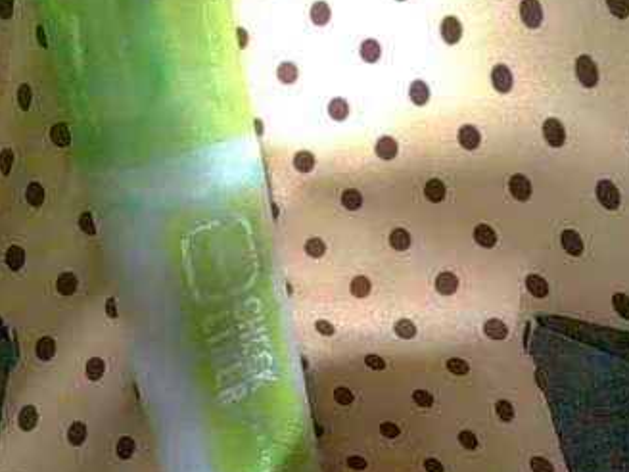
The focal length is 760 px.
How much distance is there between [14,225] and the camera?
108 millimetres

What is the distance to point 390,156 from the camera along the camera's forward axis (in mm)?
113

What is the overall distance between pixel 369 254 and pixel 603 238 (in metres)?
0.034

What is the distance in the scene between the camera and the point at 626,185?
0.317 feet

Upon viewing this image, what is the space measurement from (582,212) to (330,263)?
0.038m

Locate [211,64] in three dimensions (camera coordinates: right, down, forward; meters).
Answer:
(-0.014, -0.023, 0.102)

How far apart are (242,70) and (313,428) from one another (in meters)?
0.058

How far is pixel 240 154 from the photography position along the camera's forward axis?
10.7 centimetres

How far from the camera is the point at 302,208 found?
0.119 metres

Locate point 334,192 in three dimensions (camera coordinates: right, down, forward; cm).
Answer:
(0.3, -0.6, 11.7)

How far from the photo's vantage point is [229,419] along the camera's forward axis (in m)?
0.113

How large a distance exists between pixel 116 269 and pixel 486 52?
5.9 cm

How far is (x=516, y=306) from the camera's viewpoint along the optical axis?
11.2cm

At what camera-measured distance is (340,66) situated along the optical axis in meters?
0.110

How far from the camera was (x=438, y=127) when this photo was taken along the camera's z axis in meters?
0.109

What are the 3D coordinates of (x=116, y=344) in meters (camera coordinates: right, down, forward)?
(-0.033, 0.018, 0.121)

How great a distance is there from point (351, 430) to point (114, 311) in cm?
4.7

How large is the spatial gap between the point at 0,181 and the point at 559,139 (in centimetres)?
7.6
